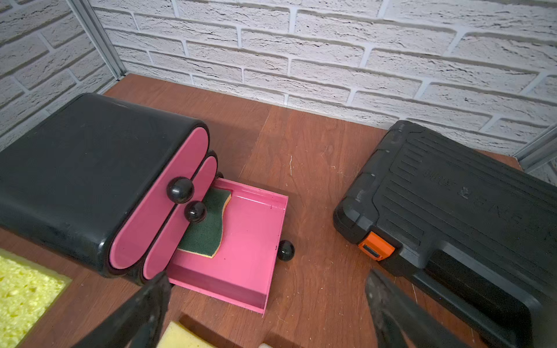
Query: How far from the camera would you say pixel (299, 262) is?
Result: Somewhere near 13.0 inches.
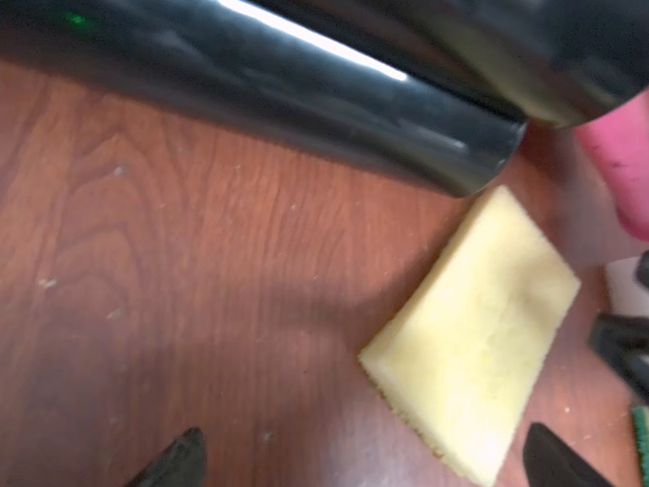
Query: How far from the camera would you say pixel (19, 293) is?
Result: Somewhere near 4.6 inches.
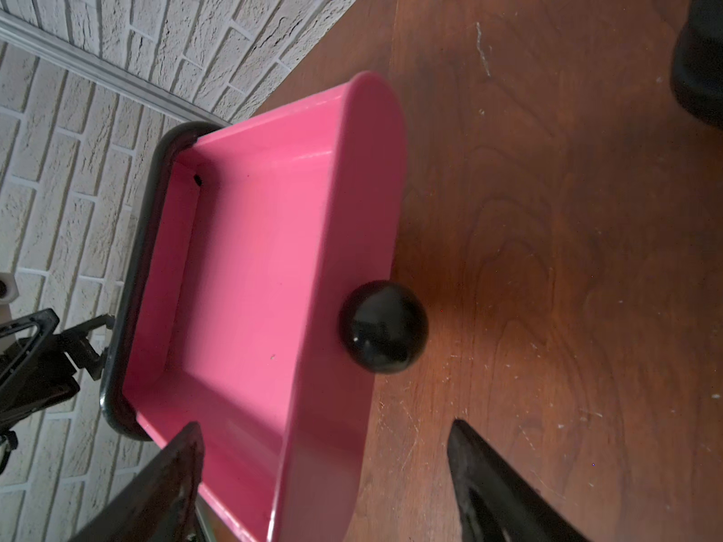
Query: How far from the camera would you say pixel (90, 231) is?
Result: Somewhere near 22.0 inches.
